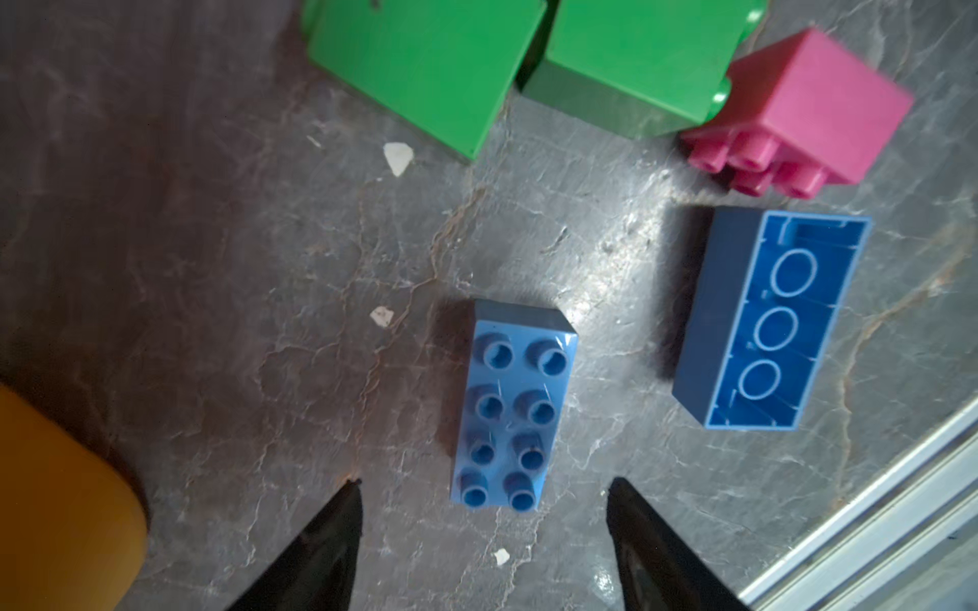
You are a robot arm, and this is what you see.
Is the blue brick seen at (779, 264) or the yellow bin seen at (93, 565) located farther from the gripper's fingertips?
the yellow bin

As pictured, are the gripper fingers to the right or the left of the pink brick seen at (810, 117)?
left

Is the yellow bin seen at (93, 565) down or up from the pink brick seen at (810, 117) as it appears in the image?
down

